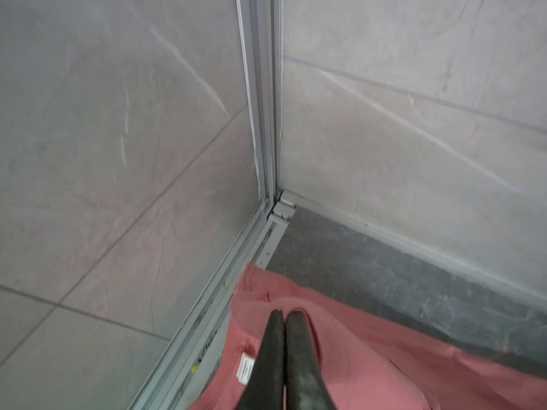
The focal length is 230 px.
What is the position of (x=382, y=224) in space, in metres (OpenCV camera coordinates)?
(0.192, 0.031, 0.393)

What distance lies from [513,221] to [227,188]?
0.38 m

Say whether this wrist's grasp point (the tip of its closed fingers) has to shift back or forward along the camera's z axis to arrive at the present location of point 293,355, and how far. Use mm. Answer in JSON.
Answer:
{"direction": "back", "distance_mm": 31}

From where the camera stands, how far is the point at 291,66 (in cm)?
27.9

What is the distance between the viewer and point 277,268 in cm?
36.6

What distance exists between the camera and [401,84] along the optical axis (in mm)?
231

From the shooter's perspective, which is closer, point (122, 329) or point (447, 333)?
point (122, 329)

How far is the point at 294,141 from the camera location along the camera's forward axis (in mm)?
365

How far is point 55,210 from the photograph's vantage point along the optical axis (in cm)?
15.7

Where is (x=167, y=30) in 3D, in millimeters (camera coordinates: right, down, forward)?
(-80, -124, 174)

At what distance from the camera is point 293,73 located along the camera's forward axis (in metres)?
0.28

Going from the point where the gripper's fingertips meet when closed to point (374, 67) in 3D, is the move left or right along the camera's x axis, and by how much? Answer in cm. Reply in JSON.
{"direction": "right", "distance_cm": 10.2}

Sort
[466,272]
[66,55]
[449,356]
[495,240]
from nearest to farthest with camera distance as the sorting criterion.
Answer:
[66,55] < [449,356] < [495,240] < [466,272]

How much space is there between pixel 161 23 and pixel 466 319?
1.554 feet

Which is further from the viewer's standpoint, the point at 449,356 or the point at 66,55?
the point at 449,356

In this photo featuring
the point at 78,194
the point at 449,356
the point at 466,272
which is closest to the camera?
the point at 78,194

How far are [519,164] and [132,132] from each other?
1.220 ft

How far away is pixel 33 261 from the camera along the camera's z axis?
158mm

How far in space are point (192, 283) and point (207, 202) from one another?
12.8 cm

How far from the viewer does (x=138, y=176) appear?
202 millimetres

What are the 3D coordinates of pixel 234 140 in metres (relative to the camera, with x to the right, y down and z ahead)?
(-0.052, -0.082, 0.312)

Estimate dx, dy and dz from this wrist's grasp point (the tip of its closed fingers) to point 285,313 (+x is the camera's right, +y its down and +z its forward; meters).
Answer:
(0.000, -0.008, -0.005)

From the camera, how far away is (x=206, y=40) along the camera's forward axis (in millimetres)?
209

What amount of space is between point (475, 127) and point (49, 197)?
36.4 cm

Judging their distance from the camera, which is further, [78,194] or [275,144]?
[275,144]

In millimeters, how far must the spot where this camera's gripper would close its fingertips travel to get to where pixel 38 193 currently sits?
162

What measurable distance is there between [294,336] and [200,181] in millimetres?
238
